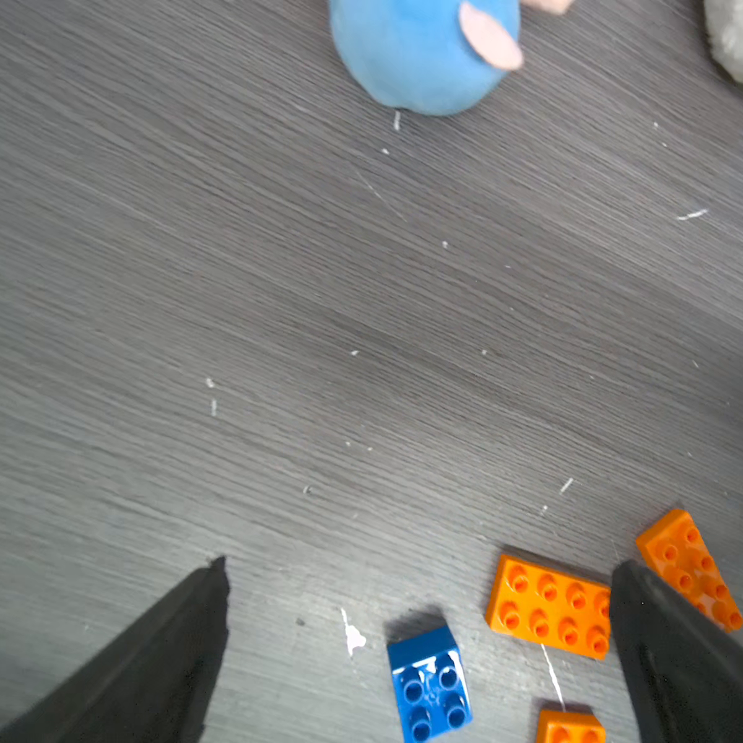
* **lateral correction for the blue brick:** 0.8 cm to the right
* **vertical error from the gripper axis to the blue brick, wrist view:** 11.2 cm down
